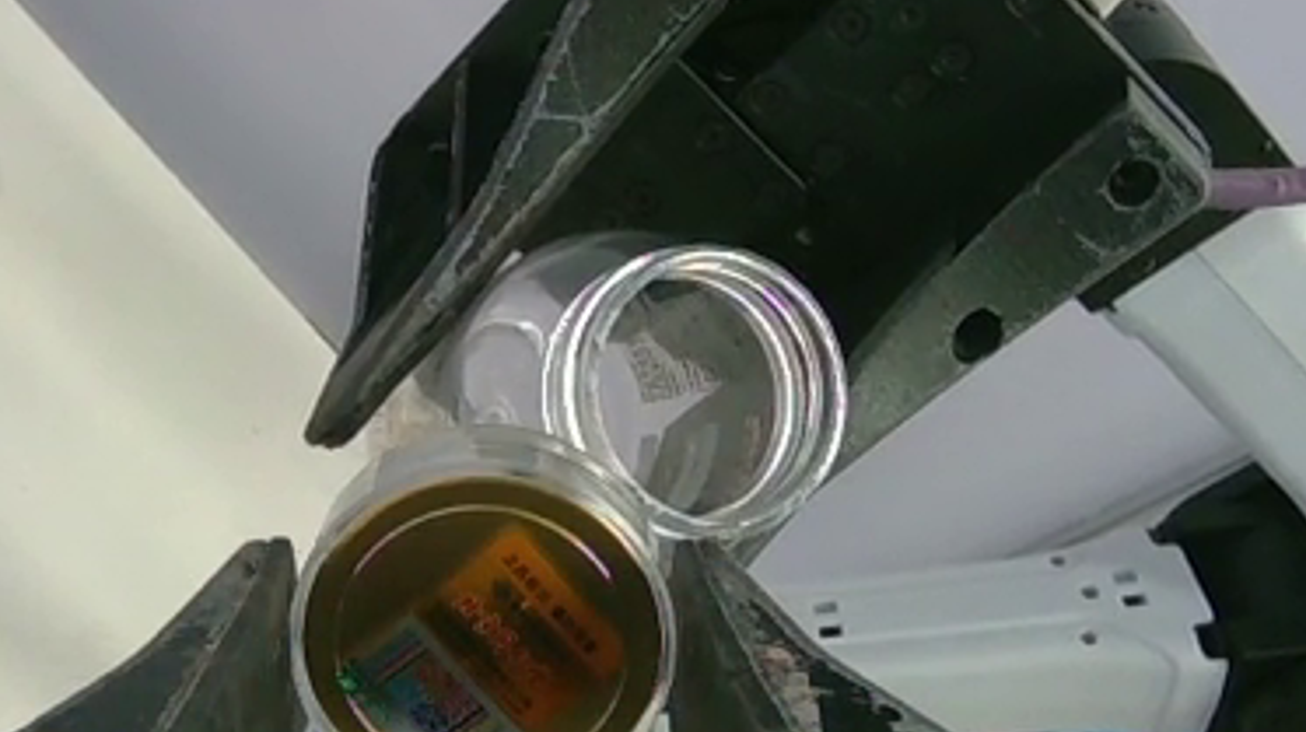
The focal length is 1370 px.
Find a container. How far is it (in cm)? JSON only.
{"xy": [488, 628], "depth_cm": 13.6}
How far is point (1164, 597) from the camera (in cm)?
46.1
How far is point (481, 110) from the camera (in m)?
0.23
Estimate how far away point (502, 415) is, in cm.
18.2
